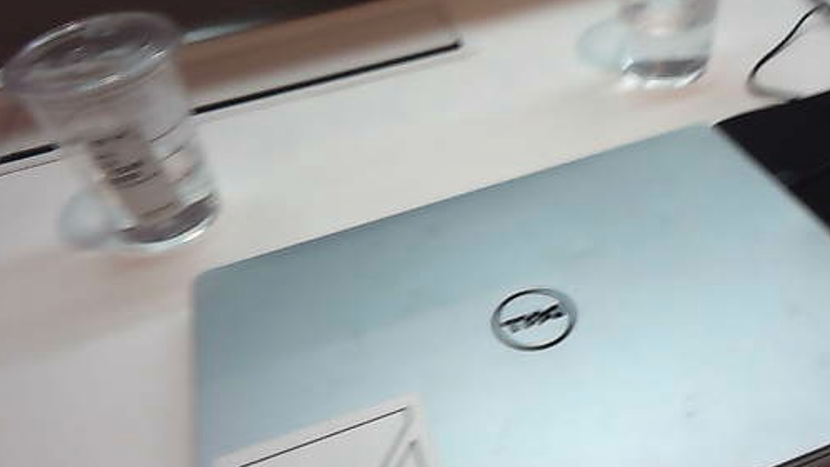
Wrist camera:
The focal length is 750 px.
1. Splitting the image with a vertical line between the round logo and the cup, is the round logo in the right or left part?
right
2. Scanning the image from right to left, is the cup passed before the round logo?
no
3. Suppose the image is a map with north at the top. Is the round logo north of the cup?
no
